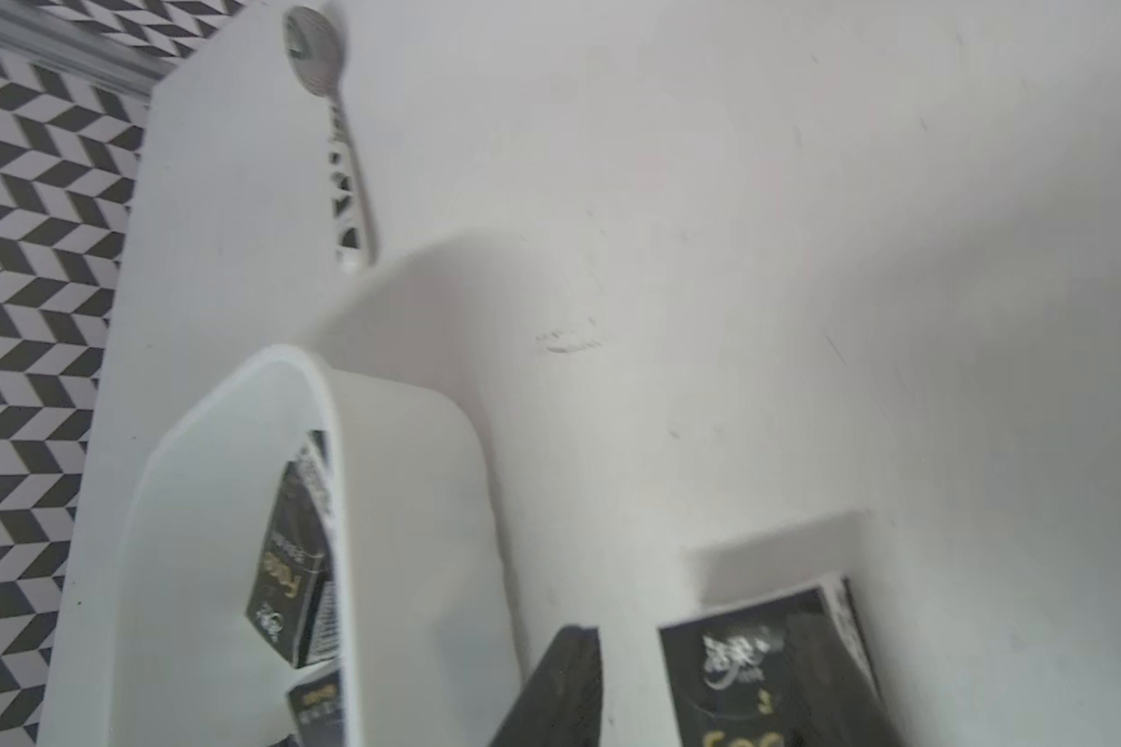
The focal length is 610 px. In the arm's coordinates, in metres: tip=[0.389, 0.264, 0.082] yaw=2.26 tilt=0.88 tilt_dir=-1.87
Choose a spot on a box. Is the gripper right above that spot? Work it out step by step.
Box: at (719, 649)
Spot straight below the gripper: (813, 568)
Offset right in the picture ≈ -0.015 m
Offset up in the picture ≈ -0.015 m
Picture right, in the arm's axes = (cos(yaw), sin(yaw)) = (cos(2.26), sin(2.26)) = (-0.636, 0.772)
Picture up, in the arm's axes = (-sin(yaw), cos(yaw)) = (-0.772, -0.636)
Move = offset right · picture right + offset up · picture up = -0.015 · (-0.636, 0.772) + (-0.015) · (-0.772, -0.636) = (0.021, -0.002) m
New position = tip + move = (0.389, 0.264) + (0.021, -0.002) = (0.410, 0.262) m
Distance to move = √(0.021² + (-0.002)²) = 0.021 m
Lined up (within 0.02 m)? 0.021 ≥ 0.02, so no
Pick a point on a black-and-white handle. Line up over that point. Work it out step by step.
Black-and-white handle: at (345, 177)
Spot straight below the gripper: (813, 568)
Offset right in the picture ≈ -0.216 m
Offset up in the picture ≈ 0.145 m
Picture right, in the arm's axes = (cos(yaw), sin(yaw)) = (cos(2.26), sin(2.26)) = (-0.636, 0.772)
Picture up, in the arm's axes = (-sin(yaw), cos(yaw)) = (-0.772, -0.636)
Move = offset right · picture right + offset up · picture up = -0.216 · (-0.636, 0.772) + 0.145 · (-0.772, -0.636) = (0.025, -0.259) m
New position = tip + move = (0.389, 0.264) + (0.025, -0.259) = (0.414, 0.005) m
Distance to move = √(0.025² + (-0.259)²) = 0.260 m
Lined up to begin with (within 0.02 m)? 0.260 ≥ 0.02, so no
